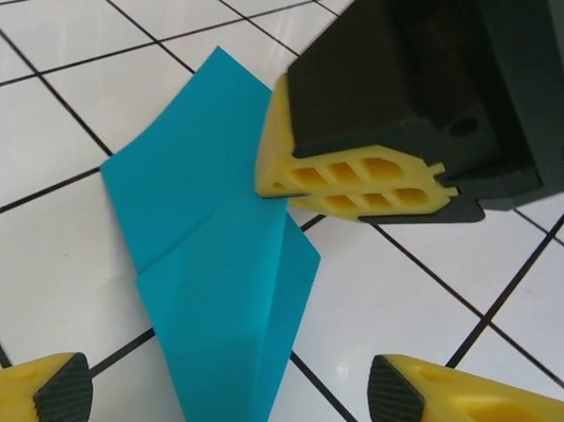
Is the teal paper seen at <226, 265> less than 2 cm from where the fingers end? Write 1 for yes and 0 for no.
0
